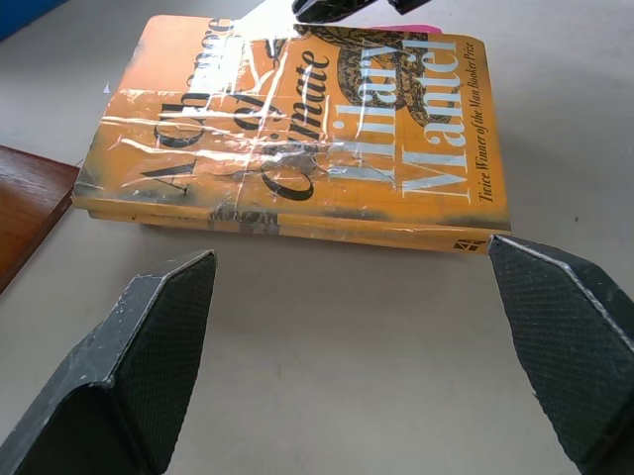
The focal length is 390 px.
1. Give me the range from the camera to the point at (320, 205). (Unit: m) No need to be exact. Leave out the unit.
0.20
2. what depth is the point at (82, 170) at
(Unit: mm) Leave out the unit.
211
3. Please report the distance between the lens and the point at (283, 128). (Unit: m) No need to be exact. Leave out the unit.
0.22
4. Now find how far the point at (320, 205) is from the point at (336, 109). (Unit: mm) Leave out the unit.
66
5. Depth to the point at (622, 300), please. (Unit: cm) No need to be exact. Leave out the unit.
7
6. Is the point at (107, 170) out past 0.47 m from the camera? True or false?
false
